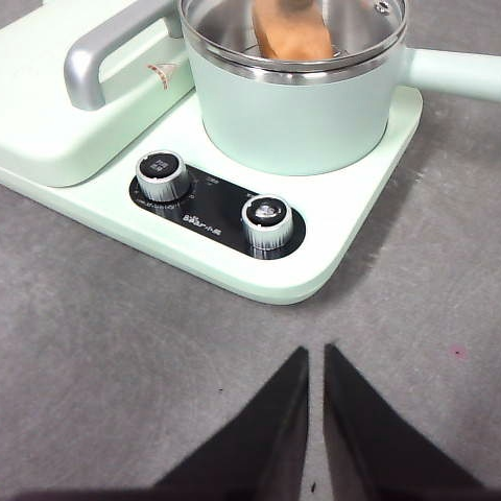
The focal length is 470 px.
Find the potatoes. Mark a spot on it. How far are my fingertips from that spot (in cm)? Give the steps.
Where the fingertips would meet: pixel (318, 361), depth: about 12.3 cm
Potatoes: pixel (293, 36), depth: about 32.6 cm
Forward = object depth - fingertip depth = 32.6 - 12.3 = 20.3 cm
Right of the fingertips: about -1.5 cm
Down from the fingertips: about -17.7 cm
Straight-line distance = sqrt(forward^2 + right^2 + down^2) = sqrt(20.3^2 + (-1.5)^2 + (-17.7)^2) = 27.0 cm
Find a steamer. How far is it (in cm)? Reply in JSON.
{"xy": [296, 110], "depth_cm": 30.6}
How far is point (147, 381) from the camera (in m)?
0.314
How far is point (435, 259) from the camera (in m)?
0.381
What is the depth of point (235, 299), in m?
0.353
